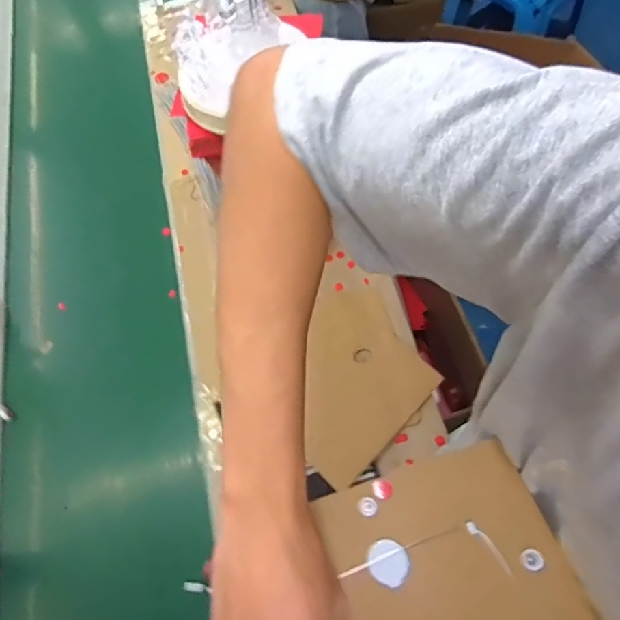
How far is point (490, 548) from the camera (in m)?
0.327
